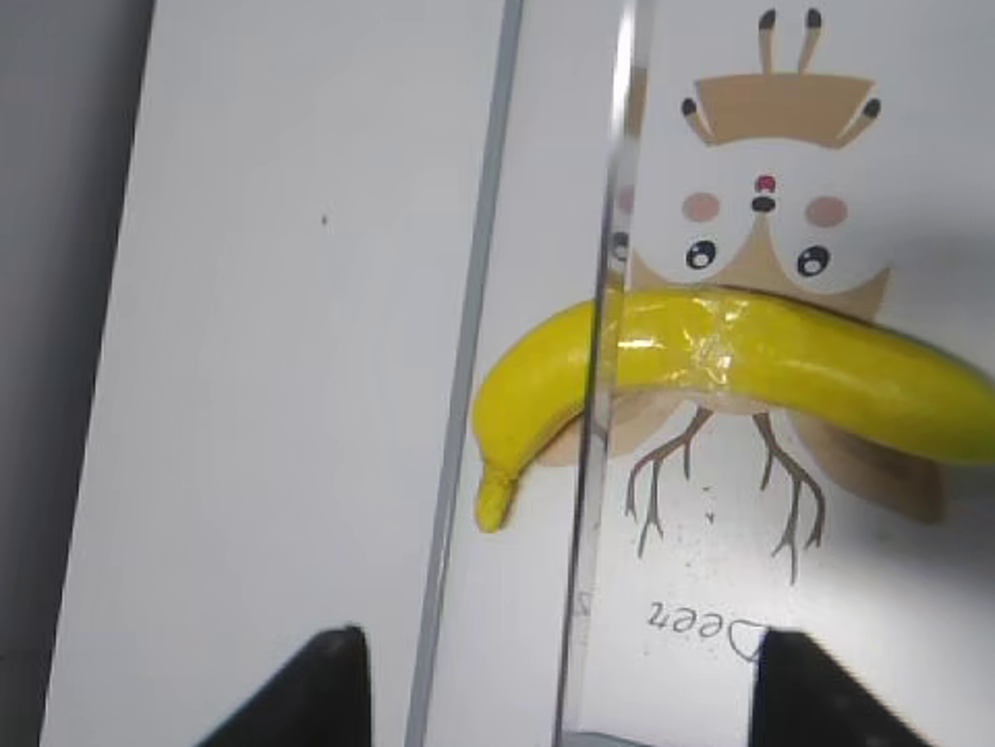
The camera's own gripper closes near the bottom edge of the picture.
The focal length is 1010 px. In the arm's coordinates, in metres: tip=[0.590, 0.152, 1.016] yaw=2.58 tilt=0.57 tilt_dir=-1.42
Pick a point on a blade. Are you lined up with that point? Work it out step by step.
Blade: at (639, 9)
Where the gripper would land: (822, 582)
Offset right in the image: about -0.059 m
Offset up in the image: about 0.195 m
Image right, in the arm's axes = (cos(yaw), sin(yaw)) = (cos(2.58), sin(2.58)) = (-0.846, 0.533)
Image up, in the arm's axes = (-sin(yaw), cos(yaw)) = (-0.533, -0.846)
Move = offset right * image right + offset up * image up = -0.059 * (-0.846, 0.533) + 0.195 * (-0.533, -0.846) = (-0.054, -0.196) m
New position = tip + move = (0.590, 0.152) + (-0.054, -0.196) = (0.536, -0.044) m
Length of the move = sqrt((-0.054)^2 + (-0.196)^2) = 0.203 m
Lined up (within 0.02 m)? 0.203 >= 0.02, so no
